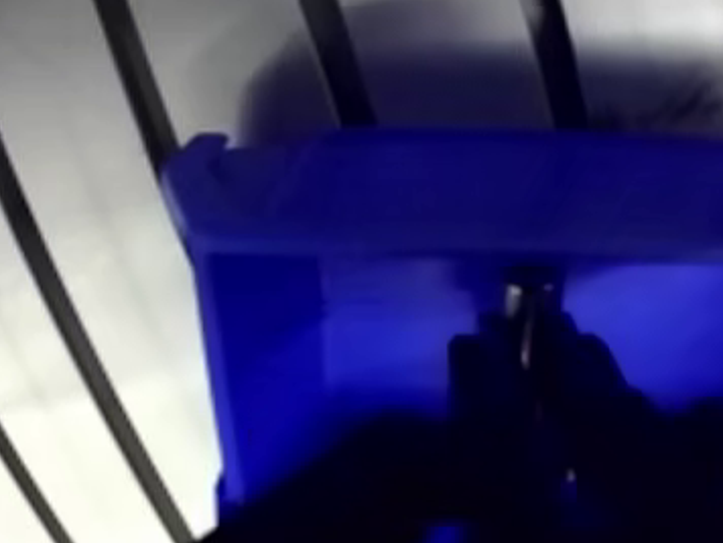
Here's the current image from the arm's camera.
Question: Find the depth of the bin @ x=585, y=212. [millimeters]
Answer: I'd estimate 126 mm.

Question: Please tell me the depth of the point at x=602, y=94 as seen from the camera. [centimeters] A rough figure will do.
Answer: That's 18 cm.

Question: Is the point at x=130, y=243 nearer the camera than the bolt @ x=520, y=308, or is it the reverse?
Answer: The bolt @ x=520, y=308, it seems.

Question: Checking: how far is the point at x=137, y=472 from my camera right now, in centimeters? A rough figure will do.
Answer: Close to 24 cm.

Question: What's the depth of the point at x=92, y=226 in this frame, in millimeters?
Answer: It's about 205 mm away.

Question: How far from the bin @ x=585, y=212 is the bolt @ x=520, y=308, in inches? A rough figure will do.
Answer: Roughly 2 in.

